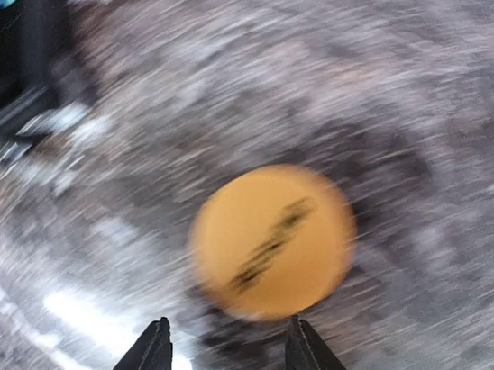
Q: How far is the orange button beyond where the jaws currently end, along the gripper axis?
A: 1.8 cm
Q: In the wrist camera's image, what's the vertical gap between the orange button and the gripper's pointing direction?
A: up: 2.8 cm
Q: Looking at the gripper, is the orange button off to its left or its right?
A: right
